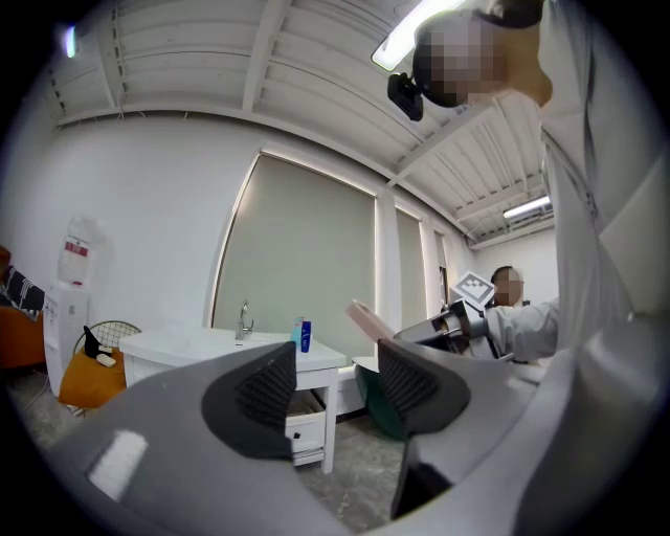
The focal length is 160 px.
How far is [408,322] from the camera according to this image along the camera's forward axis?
1.868 m

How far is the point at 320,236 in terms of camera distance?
1578 mm

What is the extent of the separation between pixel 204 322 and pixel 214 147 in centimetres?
157.3

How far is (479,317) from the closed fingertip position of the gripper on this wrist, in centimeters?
21.4

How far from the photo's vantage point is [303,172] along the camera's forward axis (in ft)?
5.402

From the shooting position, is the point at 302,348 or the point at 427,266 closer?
the point at 302,348

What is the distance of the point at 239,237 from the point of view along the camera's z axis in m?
1.203

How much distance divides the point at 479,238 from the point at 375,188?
3290 mm

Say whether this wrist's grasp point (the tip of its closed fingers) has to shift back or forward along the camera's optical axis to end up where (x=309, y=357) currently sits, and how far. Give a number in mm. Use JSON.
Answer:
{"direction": "forward", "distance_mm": 584}

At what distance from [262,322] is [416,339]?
123.0 centimetres

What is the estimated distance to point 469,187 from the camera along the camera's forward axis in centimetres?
200.3

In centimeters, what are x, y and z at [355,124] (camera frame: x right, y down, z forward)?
(20.6, -160.2, 140.6)

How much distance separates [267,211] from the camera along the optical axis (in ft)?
4.472

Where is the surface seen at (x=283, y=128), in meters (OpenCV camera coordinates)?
(-0.562, -1.450, 1.287)

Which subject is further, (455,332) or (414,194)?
(414,194)

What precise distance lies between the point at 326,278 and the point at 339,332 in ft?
1.749

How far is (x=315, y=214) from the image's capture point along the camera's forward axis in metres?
1.608

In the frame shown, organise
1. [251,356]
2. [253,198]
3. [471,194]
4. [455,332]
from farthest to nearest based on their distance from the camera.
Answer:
[471,194], [253,198], [455,332], [251,356]

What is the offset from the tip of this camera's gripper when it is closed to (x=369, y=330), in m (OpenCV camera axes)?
(0.040, 0.042, 0.115)

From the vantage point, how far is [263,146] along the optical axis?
137.9 cm

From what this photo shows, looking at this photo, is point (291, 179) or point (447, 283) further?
point (447, 283)

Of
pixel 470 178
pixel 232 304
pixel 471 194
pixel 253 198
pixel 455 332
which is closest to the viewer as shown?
pixel 455 332

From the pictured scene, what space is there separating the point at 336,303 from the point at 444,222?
273.2 centimetres

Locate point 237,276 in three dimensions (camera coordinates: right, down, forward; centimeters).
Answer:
(-79.7, 8.2, 113.7)

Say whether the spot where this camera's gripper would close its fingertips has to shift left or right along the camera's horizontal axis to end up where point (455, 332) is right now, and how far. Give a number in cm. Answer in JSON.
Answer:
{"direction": "right", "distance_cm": 17.6}

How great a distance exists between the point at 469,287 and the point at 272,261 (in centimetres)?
133.6

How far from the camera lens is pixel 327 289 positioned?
1487mm
